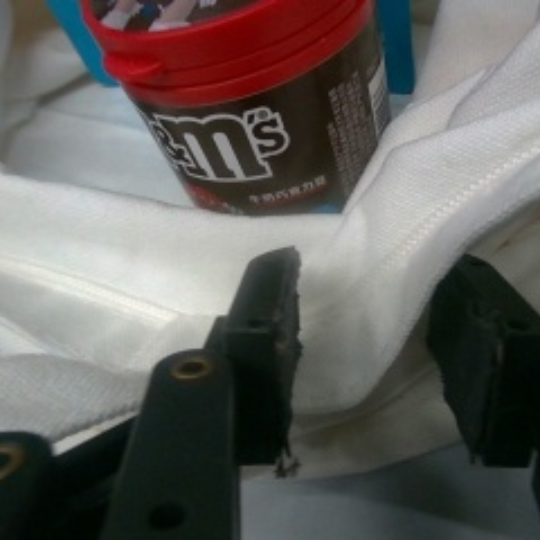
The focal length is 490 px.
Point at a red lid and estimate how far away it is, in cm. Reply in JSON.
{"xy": [217, 61], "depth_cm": 9.1}
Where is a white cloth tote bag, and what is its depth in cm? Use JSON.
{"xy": [7, 219], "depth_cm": 12.4}
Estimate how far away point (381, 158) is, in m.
0.120
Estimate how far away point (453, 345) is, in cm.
8.2
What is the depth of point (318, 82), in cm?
10.0
